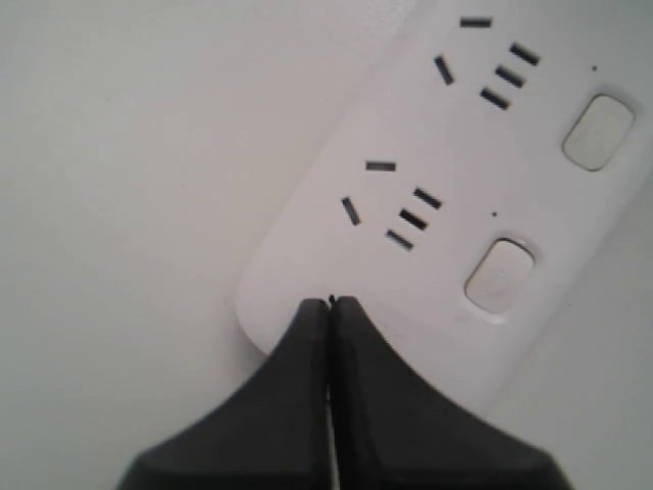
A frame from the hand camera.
Input: What's the camera's distance to point (x=497, y=181)?
Output: approximately 11.9 cm
Input: What distance is point (x=359, y=95) from the camera at?
Output: approximately 12.4 cm
Input: Pick the farther one: point (x=58, y=162) or point (x=384, y=104).
Output: point (x=58, y=162)
Input: Which is nearest the camera out of point (x=79, y=342) and point (x=528, y=208)?
Output: point (x=528, y=208)
Input: i need the depth for point (x=437, y=339)
Output: approximately 11.9 cm
